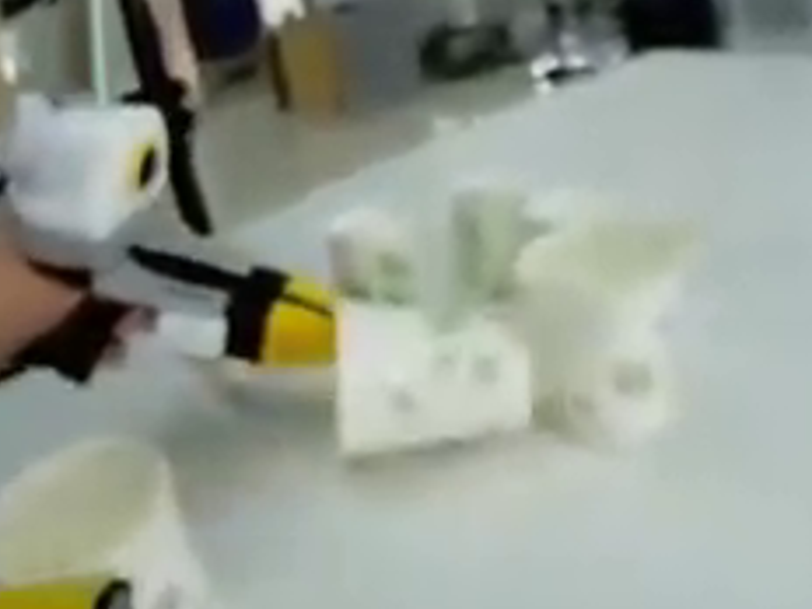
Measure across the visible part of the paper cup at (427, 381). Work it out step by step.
Real span ≈ 8.8 cm
Edges: (337, 381), (530, 381)
Span in the image = 530 - 337 = 193 px
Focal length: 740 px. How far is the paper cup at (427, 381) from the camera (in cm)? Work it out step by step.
Depth = focal length · real span / span in the image = 740 · 8.8 / 193 = 33.7 cm
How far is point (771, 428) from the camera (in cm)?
32.1
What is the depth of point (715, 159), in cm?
67.7
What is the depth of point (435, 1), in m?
5.202
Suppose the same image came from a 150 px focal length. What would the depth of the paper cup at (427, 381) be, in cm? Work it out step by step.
Depth = focal length · real span / span in the image = 150 · 8.8 / 193 = 6.8 cm
